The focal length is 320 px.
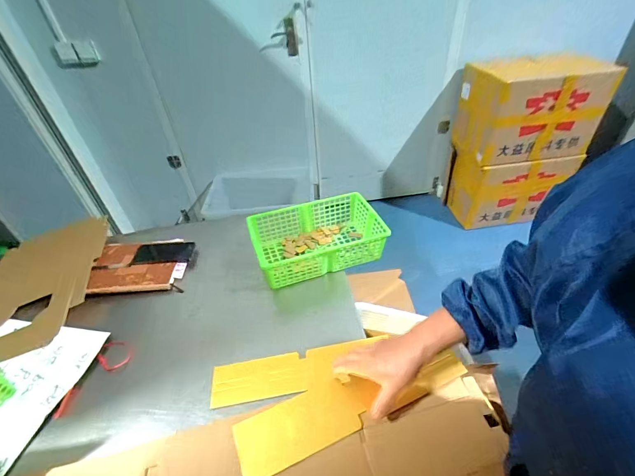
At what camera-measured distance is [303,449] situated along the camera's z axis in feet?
1.51

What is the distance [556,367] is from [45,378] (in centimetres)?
87.5

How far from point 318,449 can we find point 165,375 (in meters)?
0.38

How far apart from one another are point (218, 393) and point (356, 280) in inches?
41.10

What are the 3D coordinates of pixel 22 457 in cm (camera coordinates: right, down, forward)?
(-51.5, 38.4, 56.4)

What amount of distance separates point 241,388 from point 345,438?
25.0 cm

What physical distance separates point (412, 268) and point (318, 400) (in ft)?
4.23

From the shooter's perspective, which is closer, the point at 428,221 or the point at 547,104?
the point at 547,104

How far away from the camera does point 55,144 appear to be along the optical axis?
1.55m

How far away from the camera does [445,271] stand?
168.9cm

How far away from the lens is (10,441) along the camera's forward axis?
1.899 feet

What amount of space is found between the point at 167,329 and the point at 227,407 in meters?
0.25

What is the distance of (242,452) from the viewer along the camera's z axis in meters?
0.46

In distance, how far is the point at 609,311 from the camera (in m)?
0.21

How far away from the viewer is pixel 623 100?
1741 millimetres

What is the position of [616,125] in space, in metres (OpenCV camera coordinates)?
(1.680, -0.632, 1.811)

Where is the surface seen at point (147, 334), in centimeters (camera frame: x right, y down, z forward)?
(-39.2, 22.2, 74.4)

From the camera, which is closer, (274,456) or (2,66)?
(274,456)

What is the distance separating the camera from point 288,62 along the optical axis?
156.1 cm

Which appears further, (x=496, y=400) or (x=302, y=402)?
(x=496, y=400)

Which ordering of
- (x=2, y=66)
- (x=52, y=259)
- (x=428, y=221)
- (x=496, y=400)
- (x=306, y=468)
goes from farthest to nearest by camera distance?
(x=428, y=221) > (x=2, y=66) > (x=52, y=259) > (x=496, y=400) > (x=306, y=468)

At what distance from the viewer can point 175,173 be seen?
1887 millimetres

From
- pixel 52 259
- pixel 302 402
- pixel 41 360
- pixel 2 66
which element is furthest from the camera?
pixel 2 66
